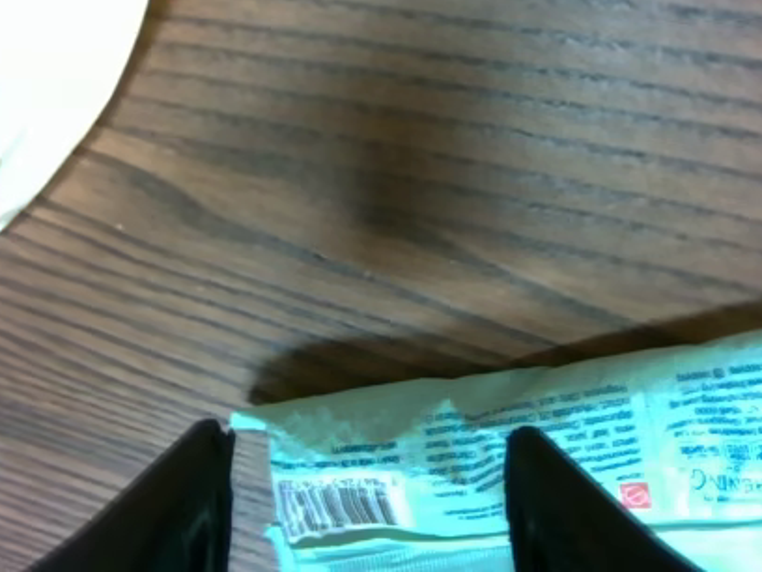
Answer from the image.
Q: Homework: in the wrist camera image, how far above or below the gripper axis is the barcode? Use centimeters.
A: down by 2.8
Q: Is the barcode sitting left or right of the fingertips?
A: left
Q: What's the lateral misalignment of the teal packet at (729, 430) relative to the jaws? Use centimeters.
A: right by 6.1
